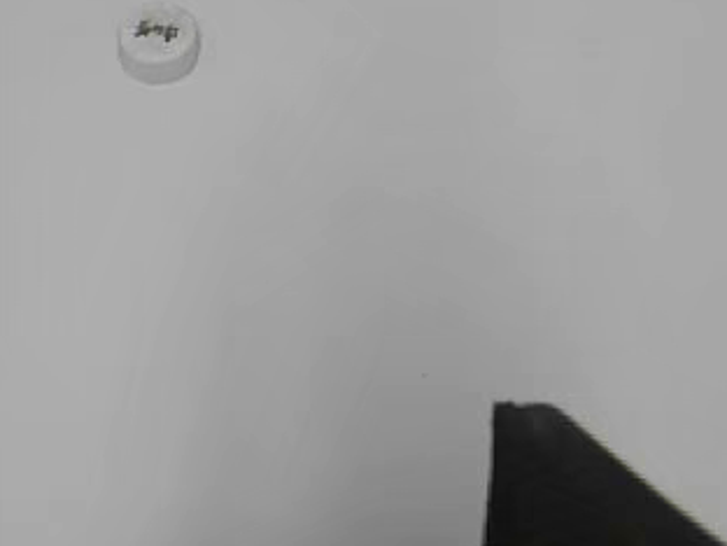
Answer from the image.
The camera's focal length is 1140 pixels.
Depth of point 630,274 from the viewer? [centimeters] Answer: Approx. 40.7 centimeters
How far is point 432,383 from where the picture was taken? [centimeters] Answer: Approx. 37.8 centimeters
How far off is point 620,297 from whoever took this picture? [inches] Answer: Approx. 15.8 inches
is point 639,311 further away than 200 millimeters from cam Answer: Yes
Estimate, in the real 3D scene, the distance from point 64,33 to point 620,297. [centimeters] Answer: Approx. 22.6 centimeters
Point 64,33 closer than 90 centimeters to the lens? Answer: Yes
